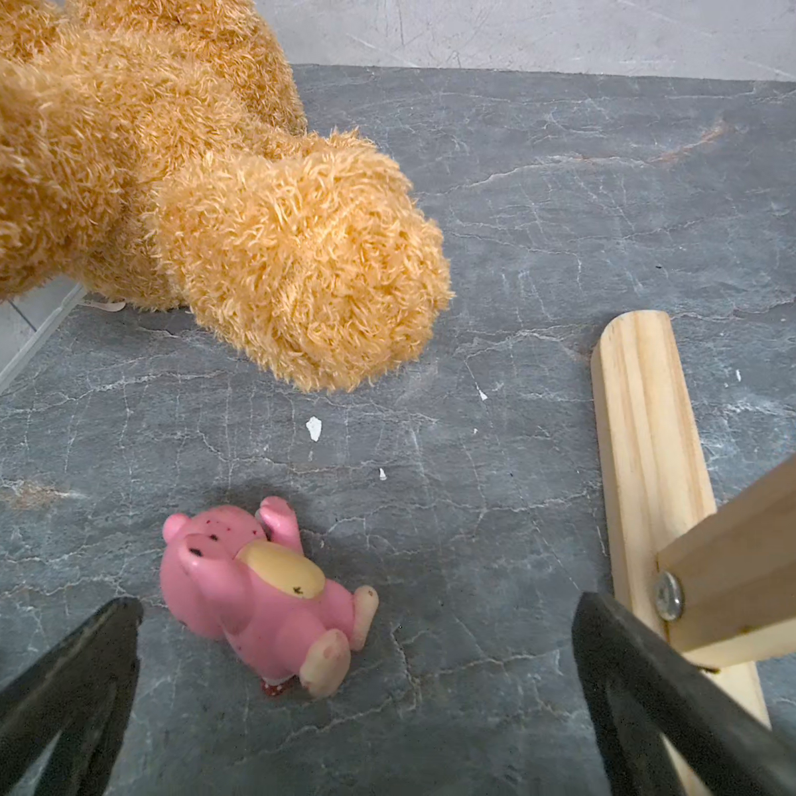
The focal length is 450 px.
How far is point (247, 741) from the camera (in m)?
0.127
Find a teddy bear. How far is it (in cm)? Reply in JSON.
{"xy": [246, 590], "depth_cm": 11.8}
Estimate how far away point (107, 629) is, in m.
0.084
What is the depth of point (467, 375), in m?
0.192
